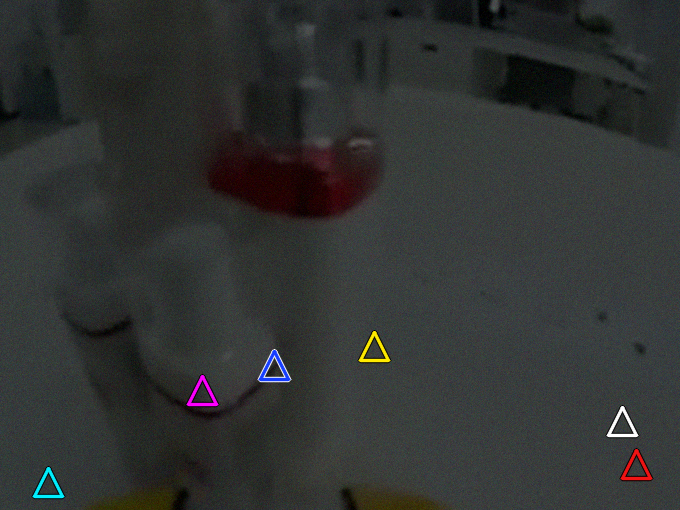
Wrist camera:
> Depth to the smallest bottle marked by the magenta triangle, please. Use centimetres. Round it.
10cm
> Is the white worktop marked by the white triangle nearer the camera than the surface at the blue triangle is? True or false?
false
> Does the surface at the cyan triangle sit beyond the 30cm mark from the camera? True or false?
false
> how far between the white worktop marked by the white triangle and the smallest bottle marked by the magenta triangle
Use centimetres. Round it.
21cm
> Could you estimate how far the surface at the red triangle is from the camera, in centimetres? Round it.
17cm
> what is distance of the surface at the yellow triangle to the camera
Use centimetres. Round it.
23cm
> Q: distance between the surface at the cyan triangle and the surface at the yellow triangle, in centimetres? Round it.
17cm
